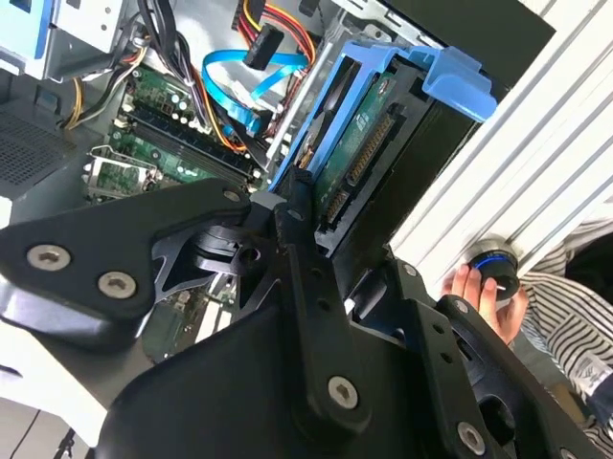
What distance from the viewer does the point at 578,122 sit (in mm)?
404

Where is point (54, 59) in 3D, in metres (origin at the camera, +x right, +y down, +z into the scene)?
(-0.159, -0.107, 0.238)

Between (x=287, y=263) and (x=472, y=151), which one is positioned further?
(x=472, y=151)

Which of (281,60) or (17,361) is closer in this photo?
(17,361)

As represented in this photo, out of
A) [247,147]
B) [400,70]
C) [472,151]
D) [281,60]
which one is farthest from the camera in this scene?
[472,151]

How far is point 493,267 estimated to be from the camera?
46.1cm

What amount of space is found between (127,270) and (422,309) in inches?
2.77

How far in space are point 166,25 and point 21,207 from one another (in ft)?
0.62

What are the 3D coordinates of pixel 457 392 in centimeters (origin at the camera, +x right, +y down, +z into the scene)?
(3.0, 3.3, 7.5)

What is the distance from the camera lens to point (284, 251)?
98mm

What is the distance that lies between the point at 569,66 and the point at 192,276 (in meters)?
0.44

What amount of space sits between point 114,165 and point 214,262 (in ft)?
1.23

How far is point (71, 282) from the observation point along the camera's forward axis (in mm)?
63

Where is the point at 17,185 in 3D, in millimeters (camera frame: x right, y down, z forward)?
(-231, -35, 302)

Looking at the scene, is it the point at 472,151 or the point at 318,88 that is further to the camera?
the point at 472,151

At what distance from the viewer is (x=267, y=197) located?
0.418 ft

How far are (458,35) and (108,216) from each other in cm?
20.6

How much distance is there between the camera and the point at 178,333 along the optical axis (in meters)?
0.45

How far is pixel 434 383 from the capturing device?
74 mm

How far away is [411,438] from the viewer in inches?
2.70

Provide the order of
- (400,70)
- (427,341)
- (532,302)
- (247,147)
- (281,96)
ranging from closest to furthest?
1. (427,341)
2. (400,70)
3. (247,147)
4. (281,96)
5. (532,302)

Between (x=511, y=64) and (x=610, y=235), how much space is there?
26.02 inches

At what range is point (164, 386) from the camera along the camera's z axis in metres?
0.06
